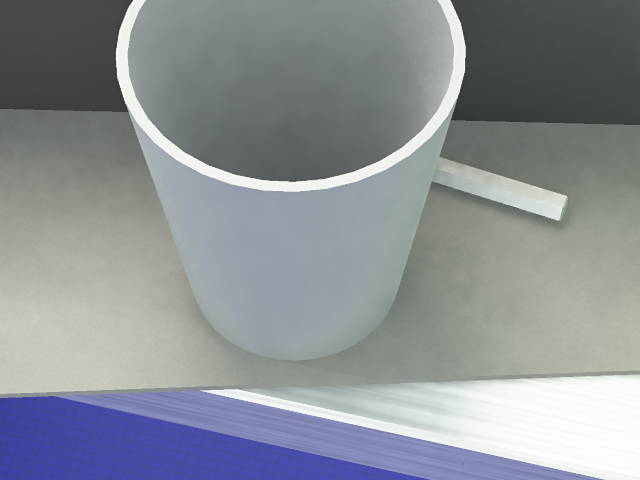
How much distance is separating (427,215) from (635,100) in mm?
77

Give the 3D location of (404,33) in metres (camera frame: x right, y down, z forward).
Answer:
(0.023, -0.057, 0.530)

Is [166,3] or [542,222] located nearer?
[166,3]

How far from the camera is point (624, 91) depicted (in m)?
0.602

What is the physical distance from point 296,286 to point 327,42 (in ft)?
0.250

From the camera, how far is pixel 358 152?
57.7 cm

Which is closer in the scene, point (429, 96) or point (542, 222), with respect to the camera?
point (429, 96)

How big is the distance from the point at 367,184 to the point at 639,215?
14.6 centimetres

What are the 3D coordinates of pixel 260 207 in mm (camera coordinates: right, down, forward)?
(-15, -8, 482)

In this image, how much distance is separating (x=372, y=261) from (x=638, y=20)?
12.0 cm

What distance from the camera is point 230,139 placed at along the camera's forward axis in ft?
1.881

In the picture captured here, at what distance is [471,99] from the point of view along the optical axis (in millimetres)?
608

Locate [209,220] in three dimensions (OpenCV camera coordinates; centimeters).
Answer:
(-2.9, -0.5, 49.9)

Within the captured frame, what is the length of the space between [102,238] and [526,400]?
0.140m

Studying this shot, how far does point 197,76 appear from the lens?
0.546 metres

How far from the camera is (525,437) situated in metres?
0.554

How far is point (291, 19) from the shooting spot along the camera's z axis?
546 mm

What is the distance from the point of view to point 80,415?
1.542 meters

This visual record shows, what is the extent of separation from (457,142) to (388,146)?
0.054 meters

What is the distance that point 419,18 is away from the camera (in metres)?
0.521

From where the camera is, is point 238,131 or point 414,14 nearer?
point 414,14
